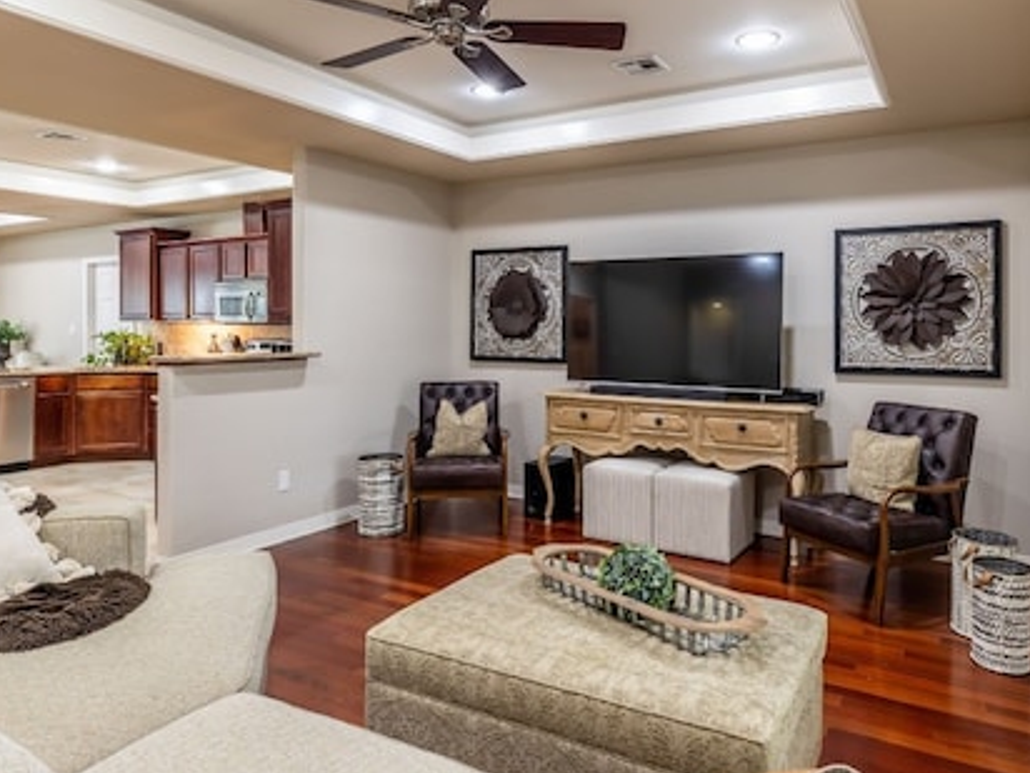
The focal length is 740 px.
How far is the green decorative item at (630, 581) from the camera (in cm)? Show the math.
Opposite edges: (600, 561), (676, 590)
Actual size ≈ 24.0 cm
Size in pixels = sqrt((676 - 600)^2 + (590 - 561)^2) = 81 px
Depth = focal length * actual size / size in pixels = 740 * 24.0 / 81 = 219.3 cm
